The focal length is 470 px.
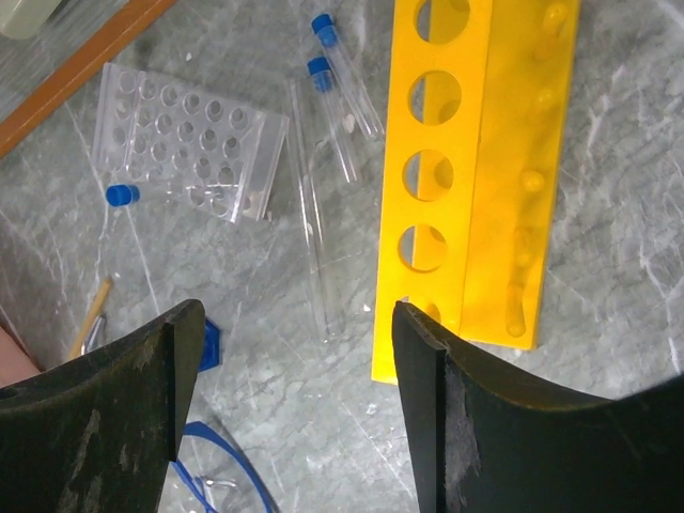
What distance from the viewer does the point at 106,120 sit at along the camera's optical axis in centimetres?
32.4

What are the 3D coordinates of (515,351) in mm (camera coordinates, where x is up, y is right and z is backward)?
(-58, 106, -291)

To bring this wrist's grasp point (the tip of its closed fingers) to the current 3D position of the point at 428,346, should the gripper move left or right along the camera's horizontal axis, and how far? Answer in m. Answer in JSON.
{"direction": "right", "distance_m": 0.033}

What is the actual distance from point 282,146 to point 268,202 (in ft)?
0.132

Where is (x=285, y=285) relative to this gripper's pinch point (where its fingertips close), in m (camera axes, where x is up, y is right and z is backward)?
(-0.003, -0.027, -0.188)

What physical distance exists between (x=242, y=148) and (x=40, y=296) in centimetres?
27.1

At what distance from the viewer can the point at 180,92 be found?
33.1cm

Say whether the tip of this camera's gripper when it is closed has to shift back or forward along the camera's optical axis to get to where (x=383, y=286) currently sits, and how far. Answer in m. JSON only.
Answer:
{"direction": "forward", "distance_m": 0.068}

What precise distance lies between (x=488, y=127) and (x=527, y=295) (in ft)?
0.316

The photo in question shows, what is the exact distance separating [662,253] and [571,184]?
59 mm

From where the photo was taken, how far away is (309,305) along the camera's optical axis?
333mm

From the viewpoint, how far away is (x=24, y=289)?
1.432ft

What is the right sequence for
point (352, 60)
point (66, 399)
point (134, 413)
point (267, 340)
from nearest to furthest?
point (66, 399) < point (134, 413) < point (352, 60) < point (267, 340)

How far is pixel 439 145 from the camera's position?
0.196 m

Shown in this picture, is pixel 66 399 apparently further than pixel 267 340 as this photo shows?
No

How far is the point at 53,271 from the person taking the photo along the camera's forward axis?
1.370 feet

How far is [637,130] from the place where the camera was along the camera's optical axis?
0.820 ft

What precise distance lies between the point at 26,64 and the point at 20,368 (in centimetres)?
27.8

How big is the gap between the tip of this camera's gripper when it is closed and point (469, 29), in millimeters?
130

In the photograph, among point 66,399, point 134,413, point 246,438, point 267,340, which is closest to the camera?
point 66,399

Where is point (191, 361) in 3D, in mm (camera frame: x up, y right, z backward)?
(-31, -45, -136)

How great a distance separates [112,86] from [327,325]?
22.7 centimetres

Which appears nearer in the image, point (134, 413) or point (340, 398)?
point (134, 413)

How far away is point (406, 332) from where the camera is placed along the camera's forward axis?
4.87 inches

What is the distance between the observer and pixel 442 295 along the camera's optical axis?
208mm

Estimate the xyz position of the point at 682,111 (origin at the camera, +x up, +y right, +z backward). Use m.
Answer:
(0.073, 0.172, -0.242)

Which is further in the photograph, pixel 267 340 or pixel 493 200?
pixel 267 340
